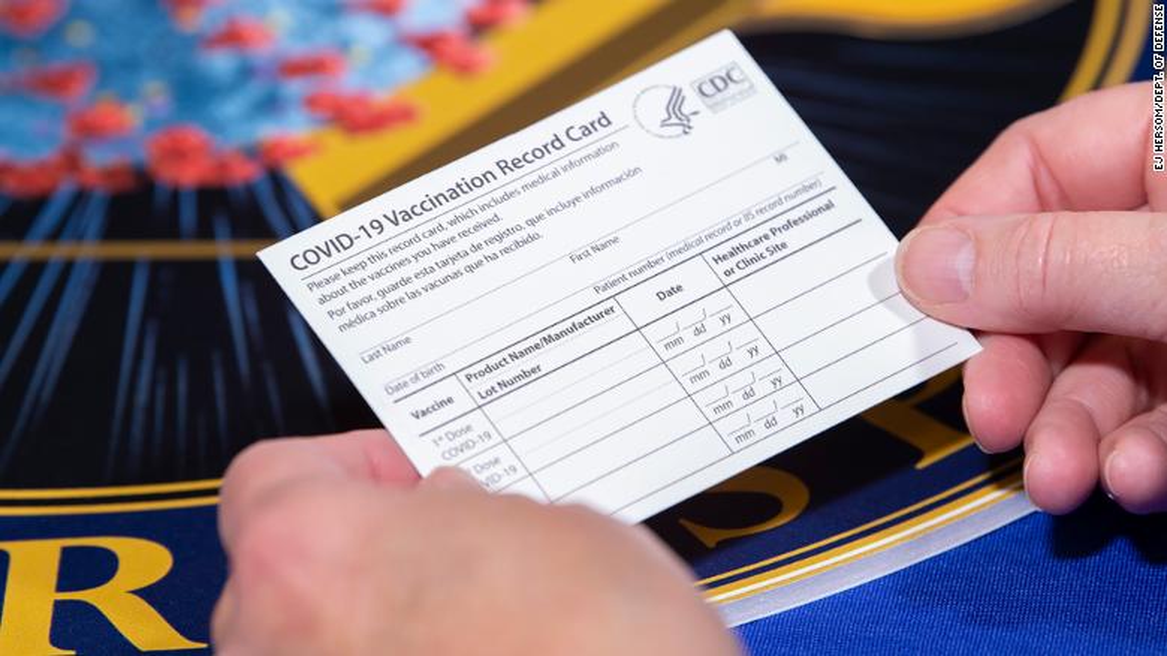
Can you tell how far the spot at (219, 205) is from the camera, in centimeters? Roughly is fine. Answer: Roughly 48 cm from the viewpoint.
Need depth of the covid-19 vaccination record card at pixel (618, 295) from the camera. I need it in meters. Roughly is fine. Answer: The covid-19 vaccination record card at pixel (618, 295) sits about 0.38 m away.
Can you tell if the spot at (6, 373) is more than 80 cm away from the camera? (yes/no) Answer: No
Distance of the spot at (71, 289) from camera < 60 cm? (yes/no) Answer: Yes
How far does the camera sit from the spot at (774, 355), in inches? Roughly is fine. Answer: Around 15 in.
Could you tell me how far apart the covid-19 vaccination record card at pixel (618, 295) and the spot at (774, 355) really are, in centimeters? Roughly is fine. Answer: Around 3 cm, point to point.
